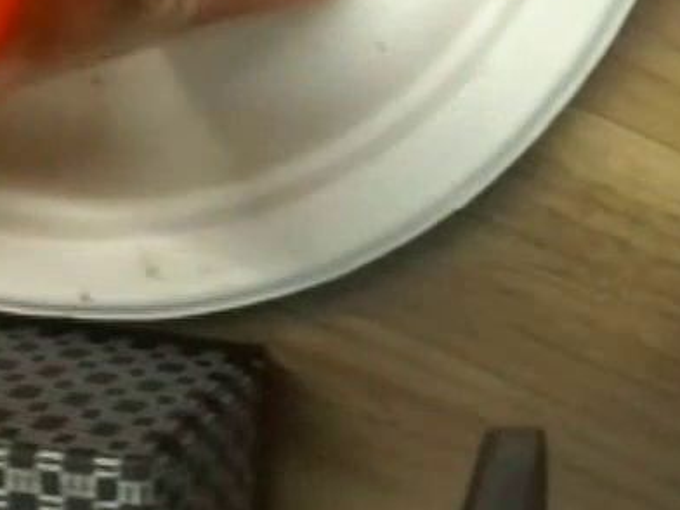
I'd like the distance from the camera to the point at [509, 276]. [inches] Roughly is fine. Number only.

10

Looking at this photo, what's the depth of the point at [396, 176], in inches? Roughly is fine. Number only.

9

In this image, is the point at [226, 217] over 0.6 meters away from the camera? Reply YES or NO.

NO

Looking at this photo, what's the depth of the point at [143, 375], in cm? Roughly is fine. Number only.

23

